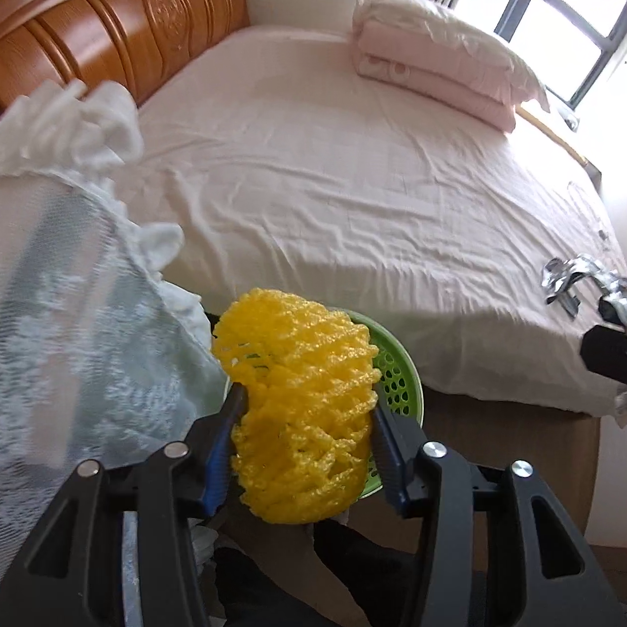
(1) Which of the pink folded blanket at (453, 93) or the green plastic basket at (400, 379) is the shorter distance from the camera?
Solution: It's the green plastic basket.
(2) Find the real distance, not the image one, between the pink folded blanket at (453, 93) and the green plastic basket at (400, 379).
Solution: Around 1003 millimetres, point to point.
